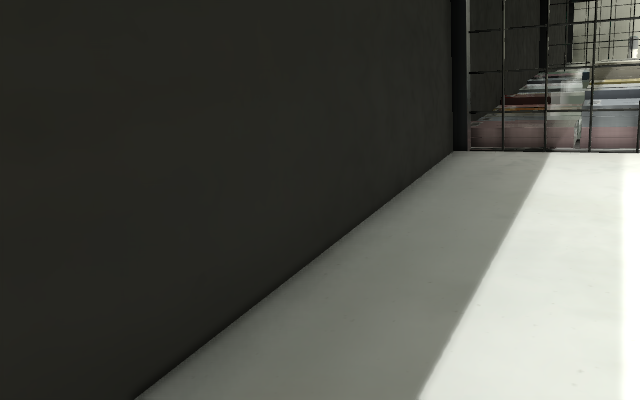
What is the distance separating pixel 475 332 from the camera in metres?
0.310

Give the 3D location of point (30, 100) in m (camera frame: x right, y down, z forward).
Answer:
(-0.113, -0.039, 0.219)

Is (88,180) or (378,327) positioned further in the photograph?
(378,327)

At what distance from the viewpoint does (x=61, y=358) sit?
238mm

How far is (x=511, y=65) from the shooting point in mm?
1180

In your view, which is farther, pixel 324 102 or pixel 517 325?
pixel 324 102

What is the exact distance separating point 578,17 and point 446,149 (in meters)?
2.103

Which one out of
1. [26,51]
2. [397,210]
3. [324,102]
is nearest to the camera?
[26,51]

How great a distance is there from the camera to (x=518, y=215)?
19.56 inches

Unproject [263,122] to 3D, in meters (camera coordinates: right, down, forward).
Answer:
(-0.037, -0.050, 0.364)

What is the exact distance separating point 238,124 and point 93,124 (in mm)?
107

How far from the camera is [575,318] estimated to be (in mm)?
315

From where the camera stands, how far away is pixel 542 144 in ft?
2.505

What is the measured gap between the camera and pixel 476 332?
310 mm

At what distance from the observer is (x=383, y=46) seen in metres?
0.540

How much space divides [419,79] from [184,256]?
0.423 meters

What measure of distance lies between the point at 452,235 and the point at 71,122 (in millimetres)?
317

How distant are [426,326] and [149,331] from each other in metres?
0.152

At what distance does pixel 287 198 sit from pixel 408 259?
0.338 ft

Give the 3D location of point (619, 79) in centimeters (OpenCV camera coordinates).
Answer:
(48.7, -19.6, 90.8)

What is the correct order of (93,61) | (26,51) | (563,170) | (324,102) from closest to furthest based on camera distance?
(26,51), (93,61), (324,102), (563,170)

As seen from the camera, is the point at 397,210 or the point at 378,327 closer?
the point at 378,327

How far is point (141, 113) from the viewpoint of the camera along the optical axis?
10.64 inches
